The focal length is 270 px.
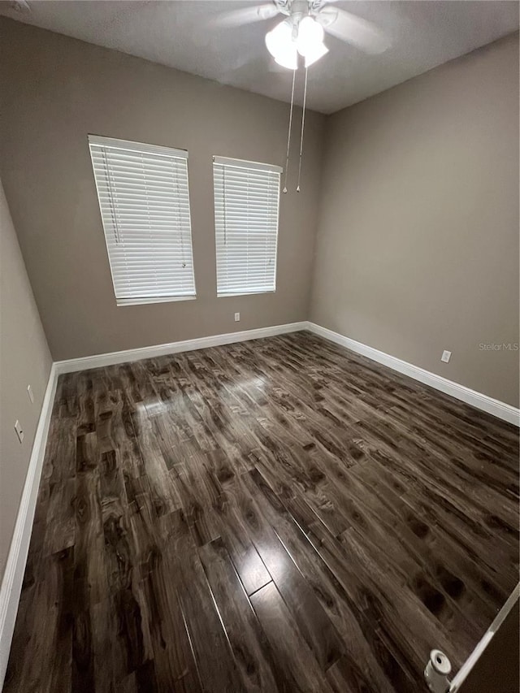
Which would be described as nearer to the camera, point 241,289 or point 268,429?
point 268,429

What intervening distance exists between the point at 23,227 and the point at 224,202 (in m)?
1.86

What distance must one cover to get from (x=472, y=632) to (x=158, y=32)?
150 inches

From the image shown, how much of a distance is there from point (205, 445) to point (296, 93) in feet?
11.5

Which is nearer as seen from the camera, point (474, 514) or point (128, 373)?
point (474, 514)

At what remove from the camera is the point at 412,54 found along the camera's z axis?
83.0 inches

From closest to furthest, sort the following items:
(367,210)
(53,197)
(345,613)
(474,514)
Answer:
(345,613) → (474,514) → (53,197) → (367,210)

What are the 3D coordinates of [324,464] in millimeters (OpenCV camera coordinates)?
(417, 760, 1742)

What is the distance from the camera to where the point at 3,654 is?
34.6 inches

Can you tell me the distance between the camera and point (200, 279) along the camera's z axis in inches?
124

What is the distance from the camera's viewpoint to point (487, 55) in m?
1.98

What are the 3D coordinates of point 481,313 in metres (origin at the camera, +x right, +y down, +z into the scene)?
(1.87, -0.28, 2.28)

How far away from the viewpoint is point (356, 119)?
2.96 meters

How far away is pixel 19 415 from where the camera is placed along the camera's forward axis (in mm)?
1476

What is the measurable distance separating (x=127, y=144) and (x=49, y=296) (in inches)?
61.5

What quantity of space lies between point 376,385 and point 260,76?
10.2 ft

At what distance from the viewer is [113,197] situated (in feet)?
8.25

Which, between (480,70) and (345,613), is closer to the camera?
(345,613)

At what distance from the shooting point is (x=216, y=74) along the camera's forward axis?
8.10 feet

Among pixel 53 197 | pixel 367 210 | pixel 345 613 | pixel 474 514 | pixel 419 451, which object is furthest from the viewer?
pixel 367 210

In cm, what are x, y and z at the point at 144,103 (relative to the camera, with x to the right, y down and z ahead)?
(-103, -216, 240)

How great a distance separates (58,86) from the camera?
211 centimetres

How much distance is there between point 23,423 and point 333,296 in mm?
3359
